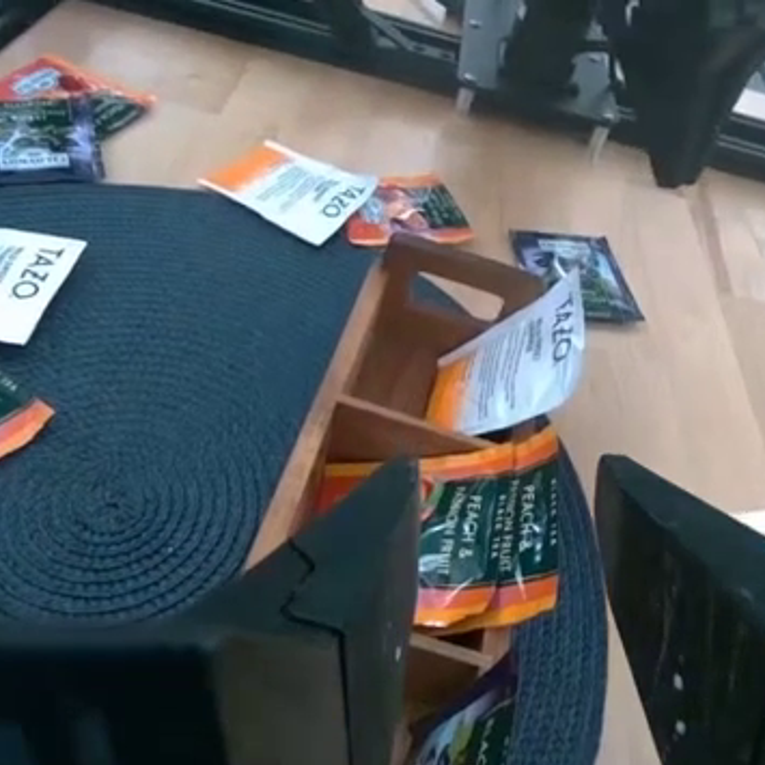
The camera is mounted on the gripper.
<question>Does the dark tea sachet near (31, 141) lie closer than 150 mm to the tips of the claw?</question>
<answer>Nope</answer>
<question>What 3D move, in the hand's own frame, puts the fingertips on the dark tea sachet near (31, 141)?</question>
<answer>Left 225 mm, up 46 mm, forward 294 mm</answer>
